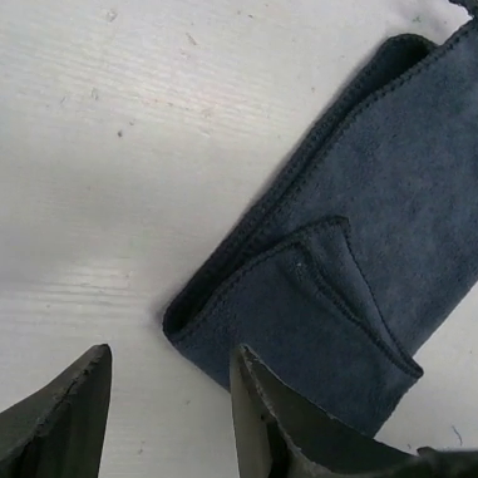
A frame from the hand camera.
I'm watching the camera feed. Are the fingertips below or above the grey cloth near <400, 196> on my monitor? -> In the picture, the fingertips are below the grey cloth near <400, 196>.
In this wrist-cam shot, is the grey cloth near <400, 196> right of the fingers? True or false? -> true
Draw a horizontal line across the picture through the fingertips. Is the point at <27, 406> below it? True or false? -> True.
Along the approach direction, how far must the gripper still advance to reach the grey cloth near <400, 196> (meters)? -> Still 0.12 m.
